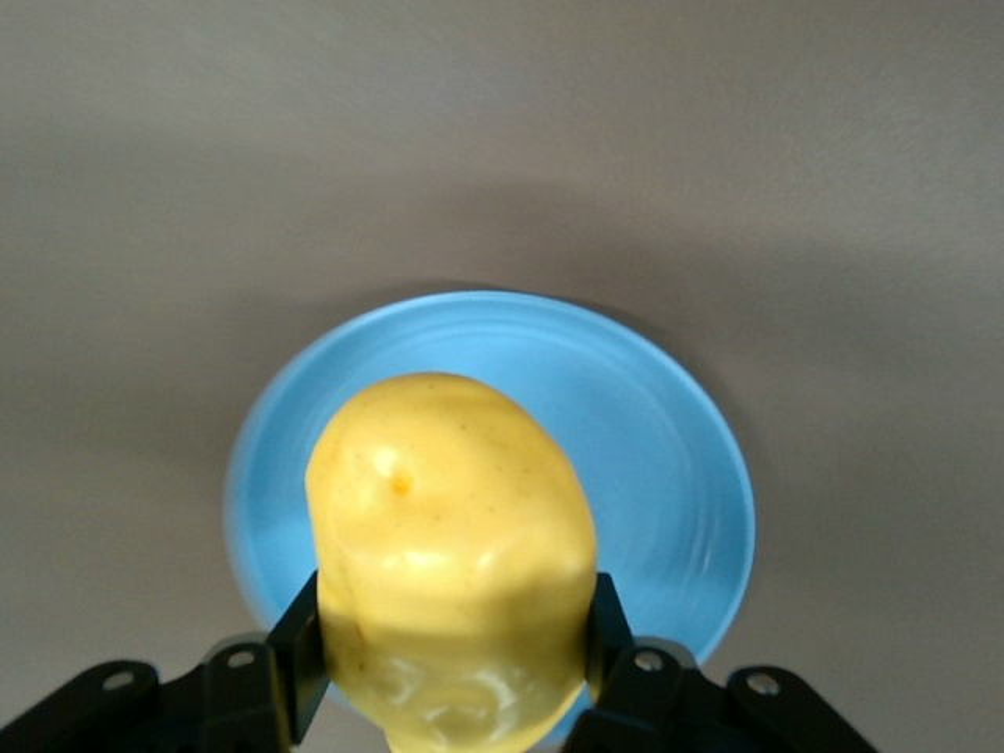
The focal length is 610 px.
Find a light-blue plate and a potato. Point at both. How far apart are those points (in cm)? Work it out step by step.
Light-blue plate: pixel (675, 455), depth ≈ 22.0 cm
Potato: pixel (447, 535), depth ≈ 11.8 cm
Gap across the image ≈ 7.3 cm
Depth gap = 22.0 − 11.8 = 10.2 cm
Straight-line distance = √(gap across the image² + depth gap²) = √(7.3² + 10.2²) = 12.5 cm
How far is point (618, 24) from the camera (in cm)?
19.0
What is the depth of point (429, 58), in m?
0.197
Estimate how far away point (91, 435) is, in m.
0.249
